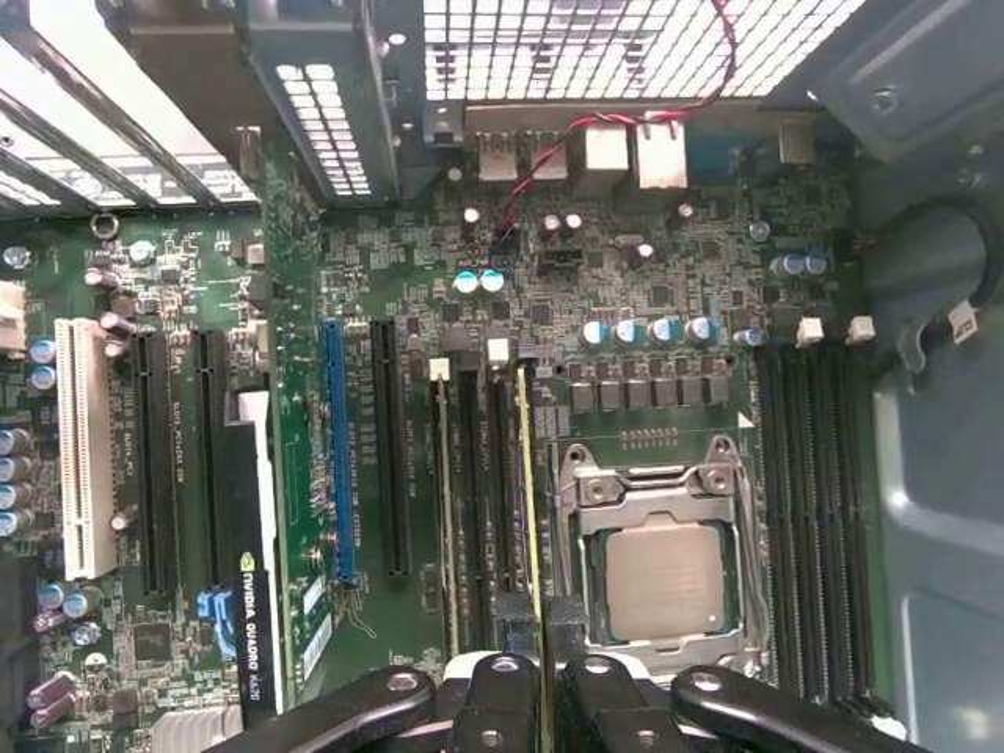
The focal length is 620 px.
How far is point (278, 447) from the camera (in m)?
0.154
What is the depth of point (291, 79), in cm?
13.7
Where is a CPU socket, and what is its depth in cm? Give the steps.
Location: (662, 565)
Edge pixels: (653, 466), (667, 676)
Apparent span = √((667 − 653)² + (676 − 466)²) = 210 px
Actual span ≈ 7.7 cm
Distance from the camera = focal length × actual span ÷ apparent span = 620 × 7.7 ÷ 210 = 22.7 cm
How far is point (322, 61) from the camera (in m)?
0.131
